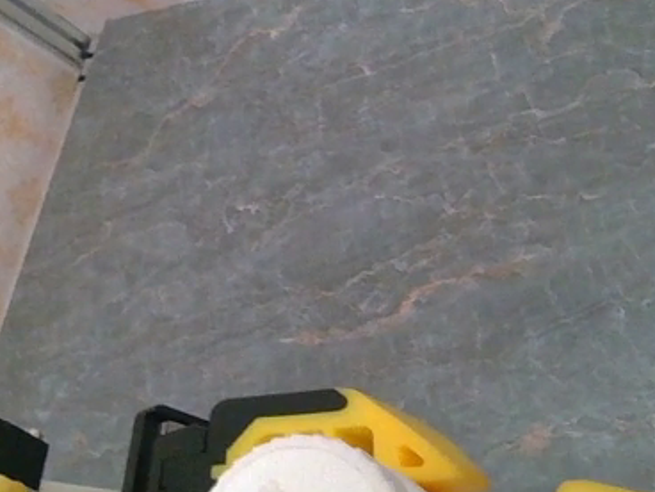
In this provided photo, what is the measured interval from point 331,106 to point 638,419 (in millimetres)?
310

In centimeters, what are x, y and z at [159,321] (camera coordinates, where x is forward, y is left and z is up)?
(56.8, 13.9, -6.2)

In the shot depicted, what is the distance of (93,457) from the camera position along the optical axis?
558 millimetres

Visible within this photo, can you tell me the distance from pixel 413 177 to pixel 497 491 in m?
0.21

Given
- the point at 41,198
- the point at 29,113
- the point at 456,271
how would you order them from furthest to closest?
the point at 29,113 > the point at 41,198 > the point at 456,271

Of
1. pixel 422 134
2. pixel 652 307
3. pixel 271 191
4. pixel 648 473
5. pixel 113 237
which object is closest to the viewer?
pixel 648 473

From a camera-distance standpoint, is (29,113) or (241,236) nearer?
(241,236)

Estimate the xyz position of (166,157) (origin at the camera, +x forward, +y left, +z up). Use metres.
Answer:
(0.632, 0.148, 0.081)

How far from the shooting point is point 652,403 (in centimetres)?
35.7

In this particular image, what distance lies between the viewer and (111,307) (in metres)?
0.61

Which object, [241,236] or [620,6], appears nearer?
[620,6]

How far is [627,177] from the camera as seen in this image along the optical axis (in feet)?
1.32

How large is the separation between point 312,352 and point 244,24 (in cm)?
32.4

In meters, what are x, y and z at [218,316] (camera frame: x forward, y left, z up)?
(0.534, 0.085, -0.054)

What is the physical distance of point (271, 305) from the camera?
1.673ft

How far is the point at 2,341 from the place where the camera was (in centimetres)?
68.1

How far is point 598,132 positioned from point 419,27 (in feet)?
0.55

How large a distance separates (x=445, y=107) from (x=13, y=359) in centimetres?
47.2

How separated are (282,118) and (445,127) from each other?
14.9 centimetres

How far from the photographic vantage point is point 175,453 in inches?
7.57

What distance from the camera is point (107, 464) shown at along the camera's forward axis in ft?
1.79

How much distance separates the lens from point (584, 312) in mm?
390

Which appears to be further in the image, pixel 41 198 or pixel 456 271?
pixel 41 198
